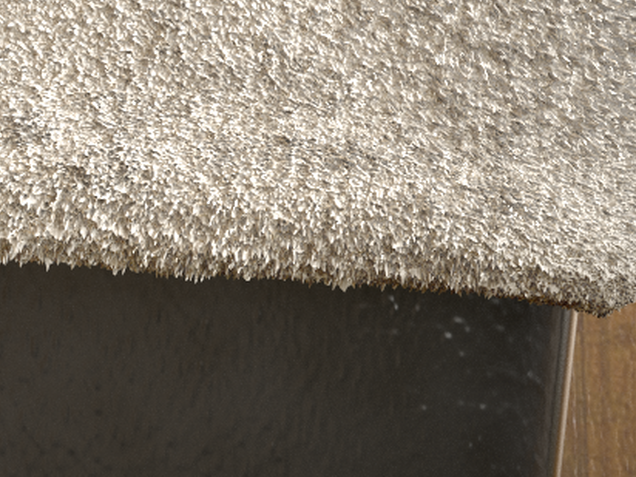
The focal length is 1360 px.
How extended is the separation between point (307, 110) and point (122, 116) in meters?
0.04

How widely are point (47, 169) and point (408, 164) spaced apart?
0.27 ft

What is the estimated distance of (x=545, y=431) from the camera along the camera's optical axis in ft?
1.27

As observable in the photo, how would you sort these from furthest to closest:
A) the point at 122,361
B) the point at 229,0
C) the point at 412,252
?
1. the point at 122,361
2. the point at 412,252
3. the point at 229,0

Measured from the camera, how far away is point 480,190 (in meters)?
0.32

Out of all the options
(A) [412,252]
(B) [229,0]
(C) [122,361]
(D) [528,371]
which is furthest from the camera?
(D) [528,371]

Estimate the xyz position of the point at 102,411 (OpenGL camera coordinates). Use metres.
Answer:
(-0.06, -0.04, -0.35)

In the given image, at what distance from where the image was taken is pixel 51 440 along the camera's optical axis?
35 centimetres

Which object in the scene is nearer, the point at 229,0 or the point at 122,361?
the point at 229,0

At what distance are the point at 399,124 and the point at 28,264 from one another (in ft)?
0.33

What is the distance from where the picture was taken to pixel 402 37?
306 mm

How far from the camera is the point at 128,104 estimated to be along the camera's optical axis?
300 mm

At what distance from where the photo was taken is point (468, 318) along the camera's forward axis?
1.18 feet

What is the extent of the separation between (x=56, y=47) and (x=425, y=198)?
89 millimetres

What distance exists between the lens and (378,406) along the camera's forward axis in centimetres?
36

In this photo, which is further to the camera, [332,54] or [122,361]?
[122,361]

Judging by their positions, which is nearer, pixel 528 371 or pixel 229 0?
pixel 229 0

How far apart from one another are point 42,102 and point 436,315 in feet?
0.39

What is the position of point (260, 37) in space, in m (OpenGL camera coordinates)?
(-0.01, 0.04, -0.30)

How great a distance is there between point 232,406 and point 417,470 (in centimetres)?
5

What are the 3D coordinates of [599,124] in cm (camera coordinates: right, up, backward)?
(6, 3, -32)

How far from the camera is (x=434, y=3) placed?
1.00 feet

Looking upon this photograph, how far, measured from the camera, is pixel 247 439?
360mm
